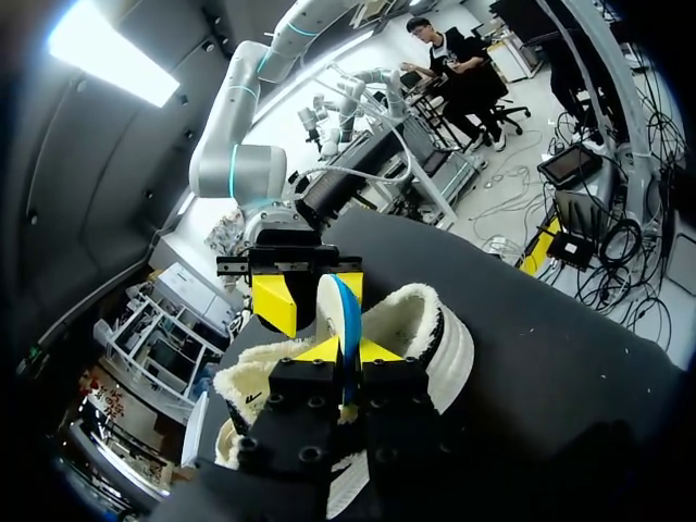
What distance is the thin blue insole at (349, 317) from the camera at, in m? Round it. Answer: About 0.11 m from the camera.
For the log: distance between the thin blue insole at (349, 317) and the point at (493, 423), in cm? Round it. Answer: Straight line: 10 cm.
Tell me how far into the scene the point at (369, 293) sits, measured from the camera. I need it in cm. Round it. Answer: Approximately 27 cm.
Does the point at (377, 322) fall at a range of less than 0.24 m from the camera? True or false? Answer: True.
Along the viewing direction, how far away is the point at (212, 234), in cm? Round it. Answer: Somewhere near 441 cm.
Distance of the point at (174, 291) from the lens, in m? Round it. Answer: Somewhere near 3.00 m.
